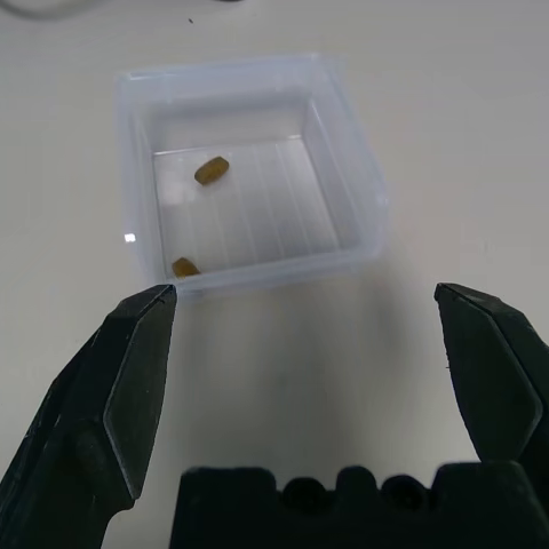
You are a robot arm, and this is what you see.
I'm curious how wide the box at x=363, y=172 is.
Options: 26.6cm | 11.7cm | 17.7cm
11.7cm
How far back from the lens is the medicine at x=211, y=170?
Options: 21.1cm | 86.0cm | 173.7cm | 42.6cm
21.1cm
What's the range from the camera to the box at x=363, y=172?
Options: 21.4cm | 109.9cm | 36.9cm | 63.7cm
21.4cm
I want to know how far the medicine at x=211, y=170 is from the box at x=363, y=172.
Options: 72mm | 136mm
72mm
